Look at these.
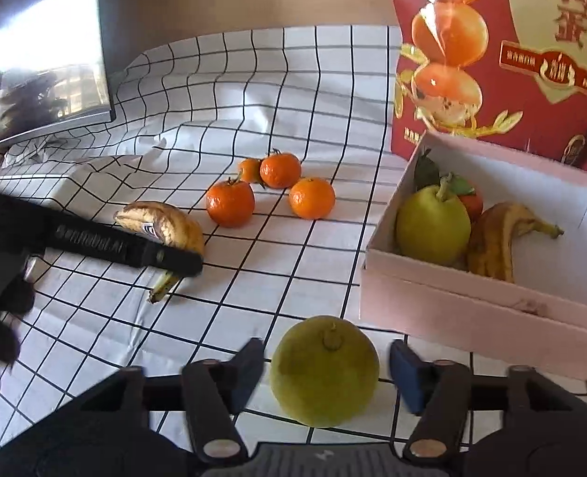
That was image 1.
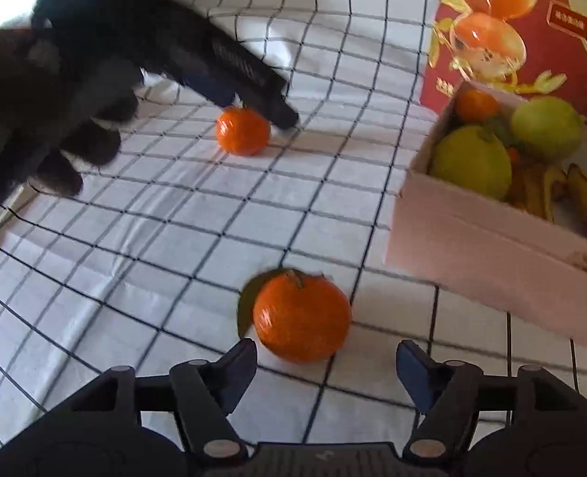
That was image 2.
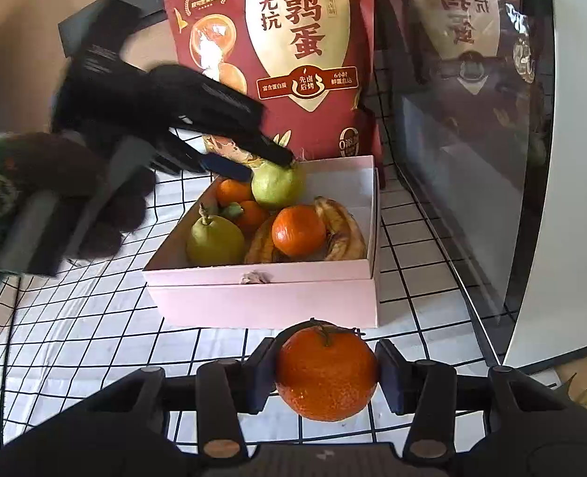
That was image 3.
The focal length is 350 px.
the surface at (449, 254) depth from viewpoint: 28.1 centimetres
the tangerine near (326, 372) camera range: 11.4 centimetres
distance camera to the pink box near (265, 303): 27.5 centimetres
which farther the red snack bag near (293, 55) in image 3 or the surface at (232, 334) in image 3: The red snack bag near (293, 55) in image 3
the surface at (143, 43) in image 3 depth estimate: 46.2 centimetres
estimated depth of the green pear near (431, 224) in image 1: 23.6 centimetres
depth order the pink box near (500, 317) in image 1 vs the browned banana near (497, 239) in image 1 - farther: The browned banana
